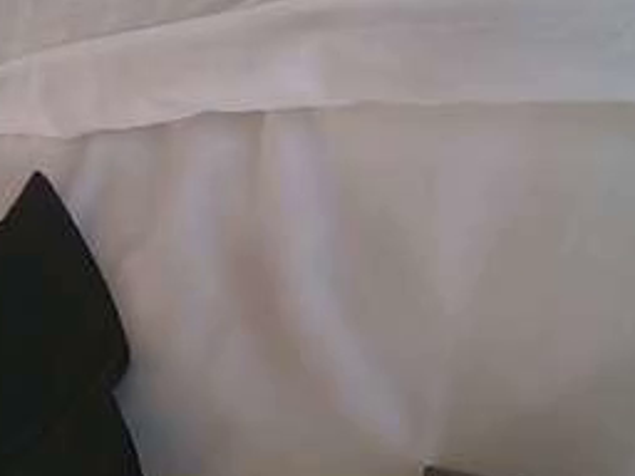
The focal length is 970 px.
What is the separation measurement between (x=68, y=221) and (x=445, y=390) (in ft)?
0.549

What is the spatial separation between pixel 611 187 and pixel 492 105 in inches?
1.56

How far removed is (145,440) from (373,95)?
0.365ft

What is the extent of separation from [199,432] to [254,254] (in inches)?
2.06

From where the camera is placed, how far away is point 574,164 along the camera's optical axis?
0.731 feet

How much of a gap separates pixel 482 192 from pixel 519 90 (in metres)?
0.025

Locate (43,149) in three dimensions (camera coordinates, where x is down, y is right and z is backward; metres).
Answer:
(-0.036, -0.111, -0.383)

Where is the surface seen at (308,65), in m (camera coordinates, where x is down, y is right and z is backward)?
(-0.045, -0.003, -0.259)

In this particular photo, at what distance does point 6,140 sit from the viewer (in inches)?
16.15

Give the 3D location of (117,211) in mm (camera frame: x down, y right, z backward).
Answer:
(-9, -68, -324)

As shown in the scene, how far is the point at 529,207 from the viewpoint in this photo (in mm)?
225

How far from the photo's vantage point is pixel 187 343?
0.273 m

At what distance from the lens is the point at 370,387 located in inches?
9.08

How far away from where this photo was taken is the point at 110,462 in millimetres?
259

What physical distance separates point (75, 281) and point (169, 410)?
7.0cm

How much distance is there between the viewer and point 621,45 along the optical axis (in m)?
0.206

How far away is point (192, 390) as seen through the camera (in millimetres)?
263

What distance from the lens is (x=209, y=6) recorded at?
0.284m
